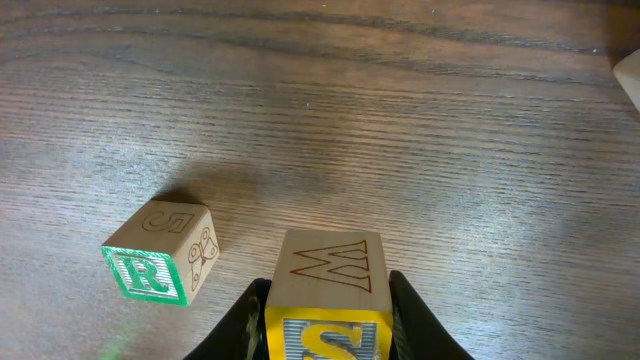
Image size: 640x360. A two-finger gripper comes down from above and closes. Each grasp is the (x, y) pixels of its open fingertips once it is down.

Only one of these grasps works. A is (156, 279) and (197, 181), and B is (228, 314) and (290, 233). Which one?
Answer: A

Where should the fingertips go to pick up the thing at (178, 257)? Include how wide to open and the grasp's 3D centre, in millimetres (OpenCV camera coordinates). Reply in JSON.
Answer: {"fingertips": [[88, 180], [255, 289]], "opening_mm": 87, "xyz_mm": [-64, 26, 145]}

